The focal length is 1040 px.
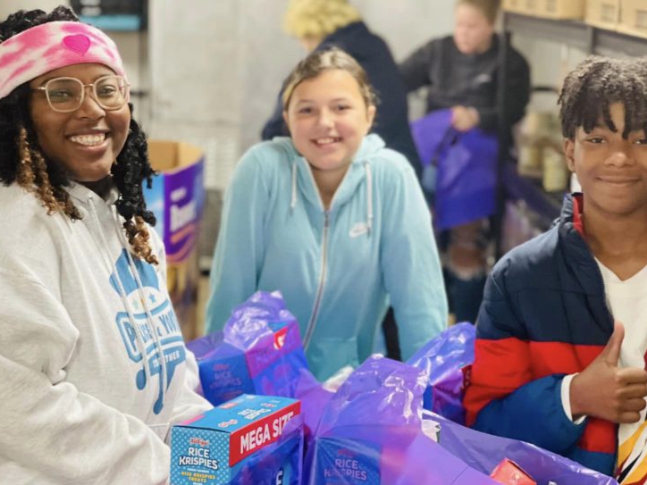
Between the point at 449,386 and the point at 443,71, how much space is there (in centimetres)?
310

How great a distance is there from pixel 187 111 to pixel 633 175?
4331 mm

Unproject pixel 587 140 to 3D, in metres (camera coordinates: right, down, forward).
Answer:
(0.52, -0.20, 2.06)

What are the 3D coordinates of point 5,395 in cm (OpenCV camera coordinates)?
(-55, 27, 181)

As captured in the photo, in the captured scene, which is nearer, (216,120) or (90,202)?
(90,202)

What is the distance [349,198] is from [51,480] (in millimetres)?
1372

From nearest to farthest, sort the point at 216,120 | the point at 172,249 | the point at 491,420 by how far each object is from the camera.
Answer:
the point at 491,420 < the point at 172,249 < the point at 216,120

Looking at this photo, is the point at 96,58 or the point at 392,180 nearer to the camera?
the point at 96,58

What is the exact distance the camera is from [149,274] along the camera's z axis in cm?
213

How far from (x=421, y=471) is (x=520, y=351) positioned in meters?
0.43

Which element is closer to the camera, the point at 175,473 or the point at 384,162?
the point at 175,473

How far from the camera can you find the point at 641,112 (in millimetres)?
2000

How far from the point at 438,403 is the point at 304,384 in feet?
1.11

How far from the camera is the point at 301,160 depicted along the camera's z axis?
300cm

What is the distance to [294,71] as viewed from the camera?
10.1ft

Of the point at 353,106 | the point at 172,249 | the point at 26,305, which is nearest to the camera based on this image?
the point at 26,305

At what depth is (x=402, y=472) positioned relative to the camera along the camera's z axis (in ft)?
6.05

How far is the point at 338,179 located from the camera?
3025 millimetres

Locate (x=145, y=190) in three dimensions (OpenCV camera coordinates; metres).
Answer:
(-0.63, -0.18, 3.65)

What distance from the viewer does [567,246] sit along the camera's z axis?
6.82 feet

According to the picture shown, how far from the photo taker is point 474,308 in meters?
4.96

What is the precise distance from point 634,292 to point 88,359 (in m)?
1.07

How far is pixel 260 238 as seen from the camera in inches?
118
